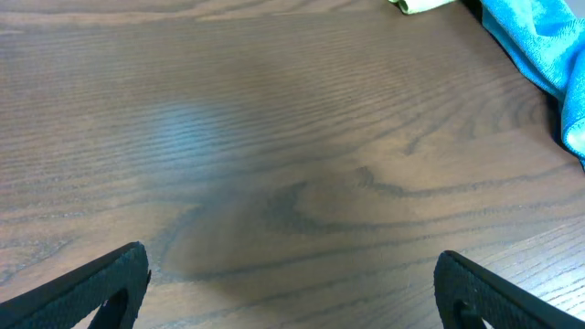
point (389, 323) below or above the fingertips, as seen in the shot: below
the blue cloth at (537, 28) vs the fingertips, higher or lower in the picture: higher
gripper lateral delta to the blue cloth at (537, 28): right 271 millimeters
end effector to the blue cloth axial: 288 millimeters
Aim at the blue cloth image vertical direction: up
